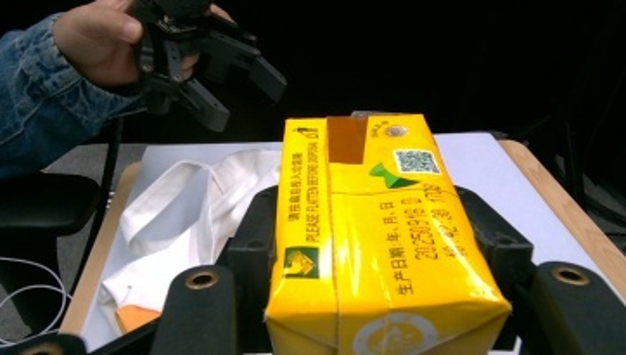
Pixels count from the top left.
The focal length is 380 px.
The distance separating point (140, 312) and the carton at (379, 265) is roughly 271 mm.
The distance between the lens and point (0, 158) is 378 mm.
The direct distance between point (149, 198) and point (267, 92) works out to 148 mm.
